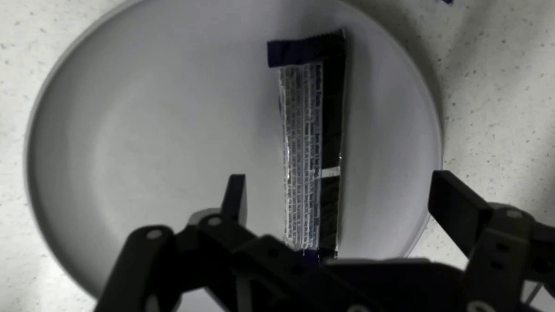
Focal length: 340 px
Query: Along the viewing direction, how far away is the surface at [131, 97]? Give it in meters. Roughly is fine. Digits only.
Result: 0.20
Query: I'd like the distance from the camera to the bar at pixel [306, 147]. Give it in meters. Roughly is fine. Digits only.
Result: 0.21
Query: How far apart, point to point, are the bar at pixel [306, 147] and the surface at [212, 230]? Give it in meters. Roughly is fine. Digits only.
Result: 0.11
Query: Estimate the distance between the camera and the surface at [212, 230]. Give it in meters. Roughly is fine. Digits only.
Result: 0.11
